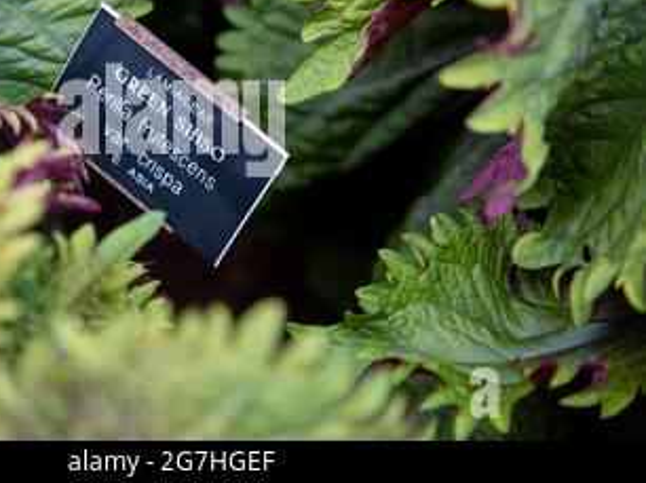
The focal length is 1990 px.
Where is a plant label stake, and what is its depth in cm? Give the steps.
Position in the image: (165, 133)
Opposite edges: (79, 43), (245, 220)
Apparent size = √((245 - 79)² + (220 - 43)²) = 243 px
Physical size ≈ 8.9 cm
Depth = focal length × physical size / apparent size = 1990 × 8.9 / 243 = 72.9 cm
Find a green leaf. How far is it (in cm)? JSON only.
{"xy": [191, 387], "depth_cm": 53.8}
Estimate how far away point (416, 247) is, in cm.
69.8
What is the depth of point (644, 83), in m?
0.65
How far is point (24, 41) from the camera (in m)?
0.72
